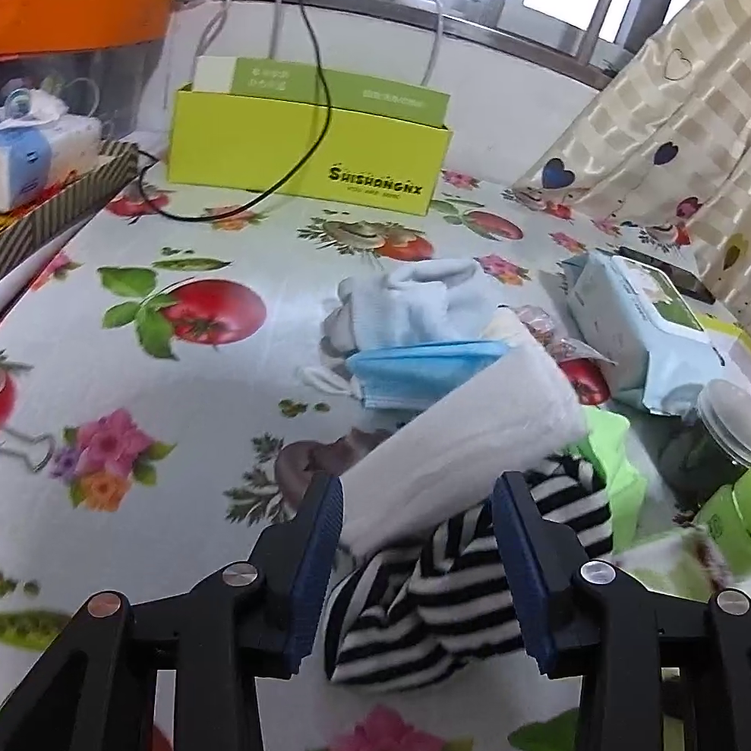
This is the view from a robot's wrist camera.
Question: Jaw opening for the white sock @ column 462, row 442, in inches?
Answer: 1.5 inches

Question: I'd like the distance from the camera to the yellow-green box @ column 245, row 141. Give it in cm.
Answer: 38.3 centimeters

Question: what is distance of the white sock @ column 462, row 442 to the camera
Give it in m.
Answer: 0.153 meters

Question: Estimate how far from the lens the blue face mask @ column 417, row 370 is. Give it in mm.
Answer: 222 millimeters

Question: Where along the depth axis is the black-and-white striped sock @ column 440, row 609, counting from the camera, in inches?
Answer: 5.1 inches

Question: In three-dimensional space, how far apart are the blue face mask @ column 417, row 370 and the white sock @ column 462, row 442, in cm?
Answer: 7.4 centimeters

